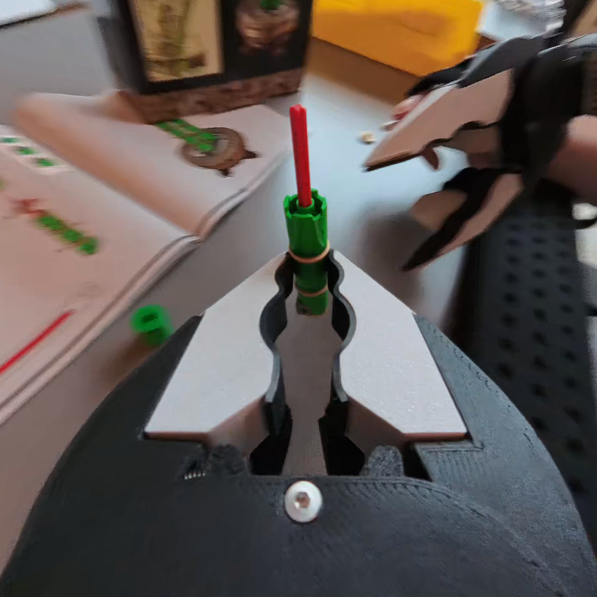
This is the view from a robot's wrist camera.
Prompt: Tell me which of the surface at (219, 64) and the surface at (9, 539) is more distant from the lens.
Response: The surface at (219, 64).

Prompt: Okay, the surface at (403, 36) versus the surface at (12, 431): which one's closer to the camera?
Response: The surface at (12, 431).

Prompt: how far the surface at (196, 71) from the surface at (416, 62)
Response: 337 mm.

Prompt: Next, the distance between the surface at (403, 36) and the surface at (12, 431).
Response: 568 mm.

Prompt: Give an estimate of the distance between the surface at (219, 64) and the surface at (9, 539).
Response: 345 mm.

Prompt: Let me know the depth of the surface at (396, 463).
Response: 59 mm.

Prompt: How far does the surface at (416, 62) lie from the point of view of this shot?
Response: 429 mm.

